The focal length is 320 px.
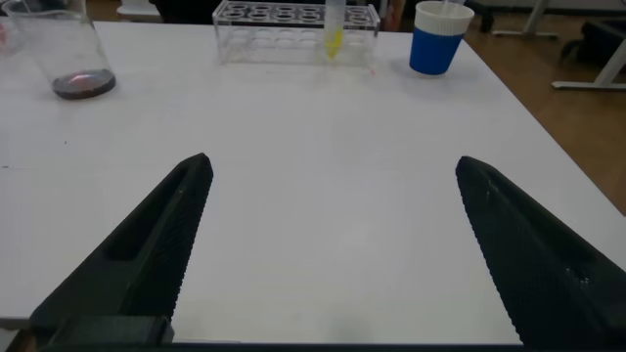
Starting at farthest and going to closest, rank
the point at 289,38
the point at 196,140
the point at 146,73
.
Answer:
the point at 289,38 > the point at 146,73 > the point at 196,140

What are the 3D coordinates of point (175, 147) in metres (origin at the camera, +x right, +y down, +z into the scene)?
(-0.148, -0.036, 0.348)

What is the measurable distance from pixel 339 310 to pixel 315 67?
0.382 meters

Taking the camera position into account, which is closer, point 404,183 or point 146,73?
point 404,183

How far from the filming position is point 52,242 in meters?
0.255

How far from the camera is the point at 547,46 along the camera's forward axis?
8.264 feet

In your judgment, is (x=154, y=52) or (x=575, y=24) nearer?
(x=154, y=52)

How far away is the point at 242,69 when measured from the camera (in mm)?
485

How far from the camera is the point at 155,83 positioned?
17.66 inches

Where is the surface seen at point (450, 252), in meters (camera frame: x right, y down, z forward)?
(0.116, 0.061, 0.262)

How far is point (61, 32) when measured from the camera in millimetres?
354

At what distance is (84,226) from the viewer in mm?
268

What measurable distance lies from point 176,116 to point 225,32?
23.0 centimetres

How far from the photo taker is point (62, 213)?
10.88 inches

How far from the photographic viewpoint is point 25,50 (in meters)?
0.507

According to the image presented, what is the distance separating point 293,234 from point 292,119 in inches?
6.78

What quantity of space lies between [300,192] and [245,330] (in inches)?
5.24

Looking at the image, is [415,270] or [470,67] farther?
[470,67]

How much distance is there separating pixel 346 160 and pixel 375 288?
145 millimetres

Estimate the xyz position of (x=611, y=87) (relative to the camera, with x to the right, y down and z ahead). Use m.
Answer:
(1.905, -0.582, 1.988)

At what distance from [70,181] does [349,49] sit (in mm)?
420

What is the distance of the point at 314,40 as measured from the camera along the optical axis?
0.556 m

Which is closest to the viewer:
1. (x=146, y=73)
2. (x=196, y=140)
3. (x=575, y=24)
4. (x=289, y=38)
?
(x=196, y=140)
